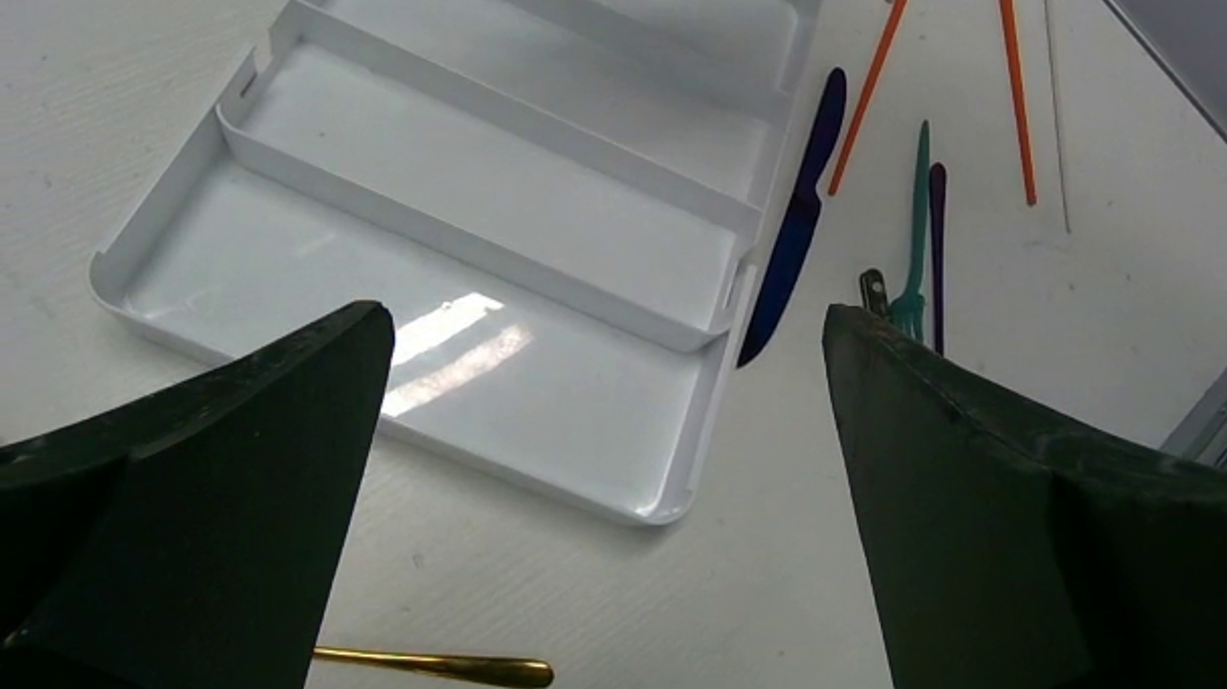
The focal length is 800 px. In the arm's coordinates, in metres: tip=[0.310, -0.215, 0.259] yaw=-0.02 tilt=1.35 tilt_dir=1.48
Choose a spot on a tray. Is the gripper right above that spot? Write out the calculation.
Tray: pixel (507, 132)
Spot straight below the gripper: (461, 494)
Gap right in the picture ≈ 0.004 m
Gap up in the picture ≈ 0.187 m
Picture right, in the arm's axes = (cos(yaw), sin(yaw)) = (cos(-0.02), sin(-0.02)) = (1.000, -0.020)
Picture up, in the arm's axes = (-sin(yaw), cos(yaw)) = (0.020, 1.000)
Move = gap right * picture right + gap up * picture up = 0.004 * (1.000, -0.020) + 0.187 * (0.020, 1.000) = (0.008, 0.187) m
Target = tip + move = (0.310, -0.215) + (0.008, 0.187) = (0.318, -0.028) m
Length of the move = sqrt(0.008^2 + 0.187^2) = 0.187 m
Lined up (within 0.02 m)? 0.187 >= 0.02, so no
